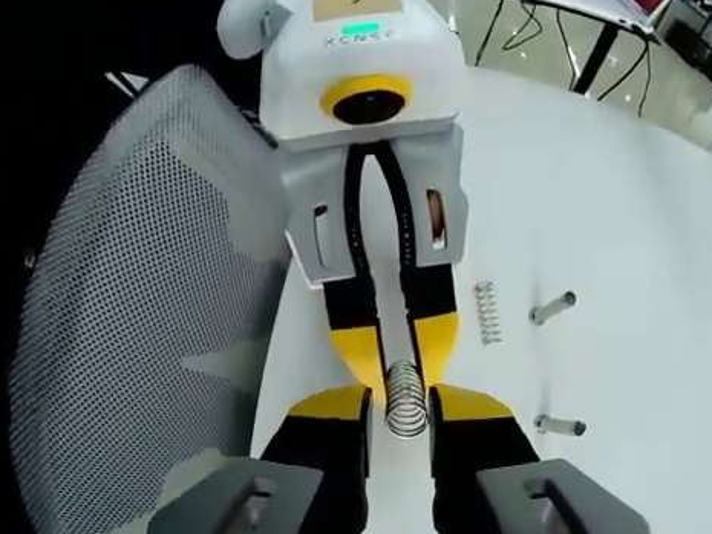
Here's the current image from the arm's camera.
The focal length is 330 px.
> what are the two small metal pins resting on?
the white table
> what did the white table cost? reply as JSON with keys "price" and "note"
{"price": null, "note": "can't tell the price from the photo"}
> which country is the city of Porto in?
Porto is in Portugal.
> How far away from the viewer does the spring seen at (408,401) sit? Round it.
12 cm
> Tell me the distance from the viewpoint to pixel (262,274). Round it.
29 cm
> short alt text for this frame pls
Gripper work over a white tabletop
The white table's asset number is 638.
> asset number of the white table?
638
> How far is pixel (576,101) from me, looking through this camera? Round it.
35 cm
> So how far away from us is pixel (499,201) in this picture? Round it.
29 cm
